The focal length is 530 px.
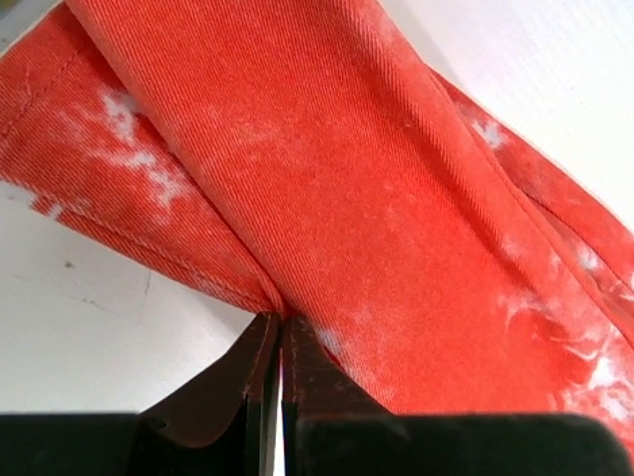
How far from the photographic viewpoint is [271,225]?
136 mm

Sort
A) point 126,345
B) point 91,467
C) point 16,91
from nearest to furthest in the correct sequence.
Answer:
point 91,467
point 16,91
point 126,345

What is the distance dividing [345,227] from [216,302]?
93mm

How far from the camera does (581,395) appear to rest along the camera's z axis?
0.644ft

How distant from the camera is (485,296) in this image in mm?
169

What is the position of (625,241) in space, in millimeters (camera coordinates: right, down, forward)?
(131, 2, 227)

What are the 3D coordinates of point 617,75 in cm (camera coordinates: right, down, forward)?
(12.9, -7.0, 23.4)

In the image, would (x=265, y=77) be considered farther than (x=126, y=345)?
No

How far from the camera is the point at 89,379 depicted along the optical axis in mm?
215

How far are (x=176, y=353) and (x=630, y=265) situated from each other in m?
0.195

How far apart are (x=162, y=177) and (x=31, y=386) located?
0.134 m

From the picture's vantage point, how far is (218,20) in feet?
0.426

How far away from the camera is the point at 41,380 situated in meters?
0.212

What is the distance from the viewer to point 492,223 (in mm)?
163

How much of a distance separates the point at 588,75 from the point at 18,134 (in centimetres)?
22.0

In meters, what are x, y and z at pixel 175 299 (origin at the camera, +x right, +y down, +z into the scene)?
(-0.059, 0.026, 0.216)

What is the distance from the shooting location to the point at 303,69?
138 millimetres

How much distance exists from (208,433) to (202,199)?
0.263 feet

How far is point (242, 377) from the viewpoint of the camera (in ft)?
0.311

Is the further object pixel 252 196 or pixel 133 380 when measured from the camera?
pixel 133 380

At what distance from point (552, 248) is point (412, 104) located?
7.4 cm

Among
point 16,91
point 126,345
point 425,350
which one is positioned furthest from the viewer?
point 126,345
